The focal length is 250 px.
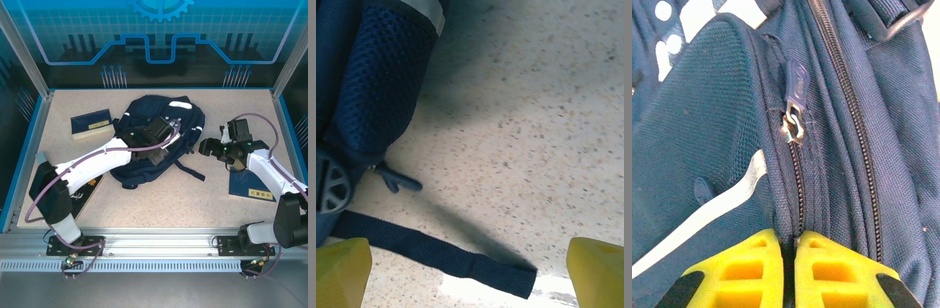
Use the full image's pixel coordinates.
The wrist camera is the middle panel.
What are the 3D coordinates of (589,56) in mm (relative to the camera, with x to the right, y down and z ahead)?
(82, -67, 173)

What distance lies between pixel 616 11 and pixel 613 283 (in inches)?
6.78

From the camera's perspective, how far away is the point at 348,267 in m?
0.076

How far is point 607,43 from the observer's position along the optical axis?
0.168 m

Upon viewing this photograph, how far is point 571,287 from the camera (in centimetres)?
17.8

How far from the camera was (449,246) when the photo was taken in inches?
7.64

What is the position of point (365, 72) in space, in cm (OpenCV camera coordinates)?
(-5.0, -3.9, 11.8)

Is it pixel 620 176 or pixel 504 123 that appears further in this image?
pixel 504 123

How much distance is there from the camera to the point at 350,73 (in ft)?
0.394

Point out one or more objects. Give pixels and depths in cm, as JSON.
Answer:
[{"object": "black buckle", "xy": [326, 186], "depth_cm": 11.9}, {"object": "backpack", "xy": [335, 95], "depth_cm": 12.1}]

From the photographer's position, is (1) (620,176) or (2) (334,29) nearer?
(2) (334,29)

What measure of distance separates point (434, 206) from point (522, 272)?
0.307 feet

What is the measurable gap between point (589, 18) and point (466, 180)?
149 mm

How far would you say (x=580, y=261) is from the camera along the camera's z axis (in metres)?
0.084

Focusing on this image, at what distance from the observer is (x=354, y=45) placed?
0.120 meters

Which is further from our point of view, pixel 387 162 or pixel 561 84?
pixel 387 162

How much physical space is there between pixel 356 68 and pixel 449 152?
0.117 metres

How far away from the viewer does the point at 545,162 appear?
18.6 centimetres
